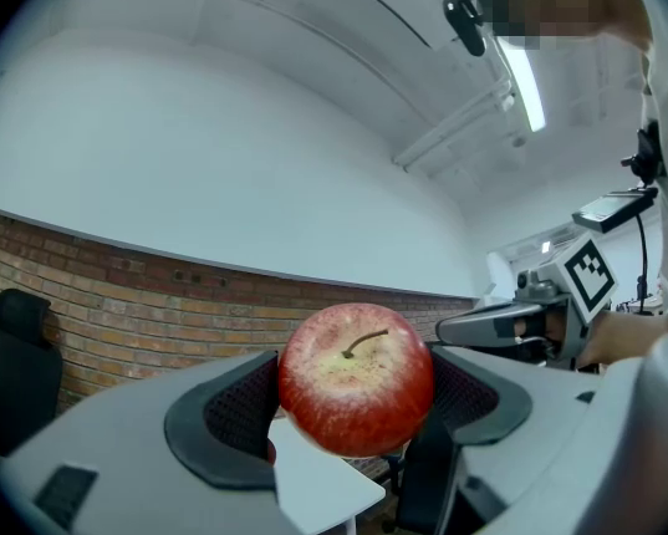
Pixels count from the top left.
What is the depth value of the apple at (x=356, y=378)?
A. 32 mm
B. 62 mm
B. 62 mm
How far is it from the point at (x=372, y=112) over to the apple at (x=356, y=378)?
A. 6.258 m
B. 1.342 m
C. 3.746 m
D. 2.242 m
D. 2.242 m
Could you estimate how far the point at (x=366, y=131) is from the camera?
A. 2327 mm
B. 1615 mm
B. 1615 mm
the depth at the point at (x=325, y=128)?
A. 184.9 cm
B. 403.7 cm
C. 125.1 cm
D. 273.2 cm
C. 125.1 cm
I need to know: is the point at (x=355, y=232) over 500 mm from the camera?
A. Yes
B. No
A. Yes
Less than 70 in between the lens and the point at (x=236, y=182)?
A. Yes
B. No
A. Yes
